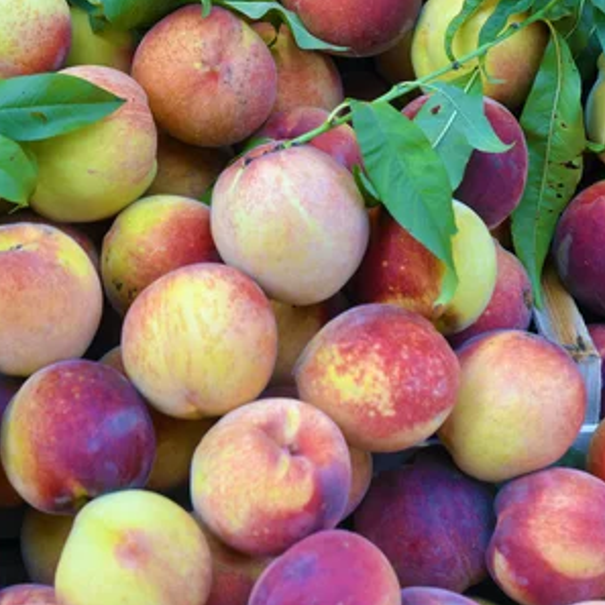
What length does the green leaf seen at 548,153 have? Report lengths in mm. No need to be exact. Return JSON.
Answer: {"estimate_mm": 134}
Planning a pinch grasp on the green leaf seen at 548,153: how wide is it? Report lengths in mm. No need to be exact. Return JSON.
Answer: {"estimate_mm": 27}
